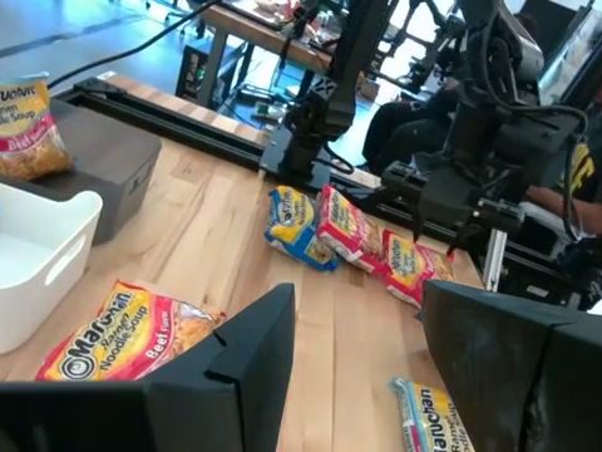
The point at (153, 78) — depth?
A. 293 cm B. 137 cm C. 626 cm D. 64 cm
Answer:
A
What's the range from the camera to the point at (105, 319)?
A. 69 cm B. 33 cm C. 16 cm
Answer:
B
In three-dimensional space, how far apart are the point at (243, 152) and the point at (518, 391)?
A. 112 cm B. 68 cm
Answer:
B
